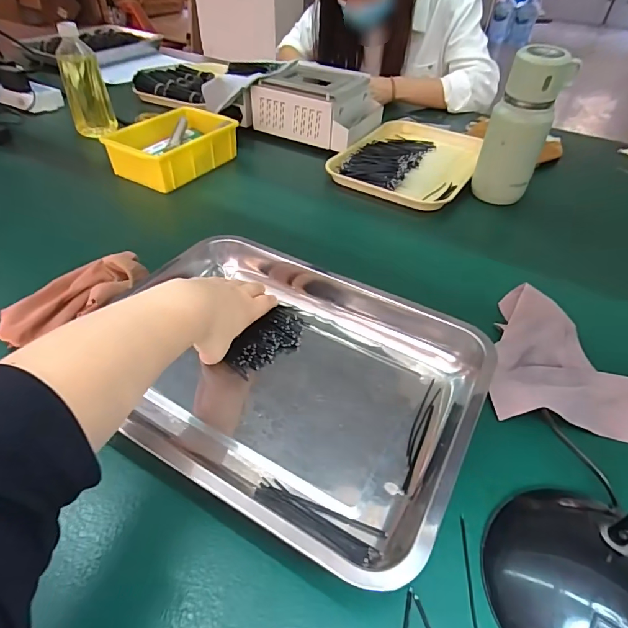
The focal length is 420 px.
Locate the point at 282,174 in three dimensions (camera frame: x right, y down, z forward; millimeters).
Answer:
(-57, -254, 760)

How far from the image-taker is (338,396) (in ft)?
1.305

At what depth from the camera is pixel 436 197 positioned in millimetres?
691

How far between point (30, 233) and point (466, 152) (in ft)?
2.959

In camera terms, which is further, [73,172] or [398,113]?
[398,113]

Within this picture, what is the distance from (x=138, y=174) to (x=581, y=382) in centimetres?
66.0

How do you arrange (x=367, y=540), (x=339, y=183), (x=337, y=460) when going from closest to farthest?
1. (x=367, y=540)
2. (x=337, y=460)
3. (x=339, y=183)

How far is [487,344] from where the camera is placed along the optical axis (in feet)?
1.283

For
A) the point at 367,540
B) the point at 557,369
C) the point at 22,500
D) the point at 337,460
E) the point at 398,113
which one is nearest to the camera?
the point at 22,500

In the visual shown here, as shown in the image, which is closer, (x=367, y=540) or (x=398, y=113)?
(x=367, y=540)

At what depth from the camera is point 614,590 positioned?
27.9 cm

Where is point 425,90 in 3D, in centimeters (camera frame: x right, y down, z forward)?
(25.5, -51.0, 95.7)

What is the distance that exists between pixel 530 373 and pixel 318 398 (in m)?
0.212

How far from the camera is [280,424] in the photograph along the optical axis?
37.3 cm

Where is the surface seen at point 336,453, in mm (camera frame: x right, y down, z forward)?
(19, 119, 355)

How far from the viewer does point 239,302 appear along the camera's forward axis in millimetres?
401

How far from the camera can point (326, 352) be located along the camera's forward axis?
0.437 m

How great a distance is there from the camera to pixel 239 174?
2.497ft

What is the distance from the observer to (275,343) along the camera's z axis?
1.421 feet

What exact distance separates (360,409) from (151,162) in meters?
0.495

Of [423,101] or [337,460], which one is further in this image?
[423,101]

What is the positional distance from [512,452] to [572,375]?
114mm

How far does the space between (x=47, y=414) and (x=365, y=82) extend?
0.840 m
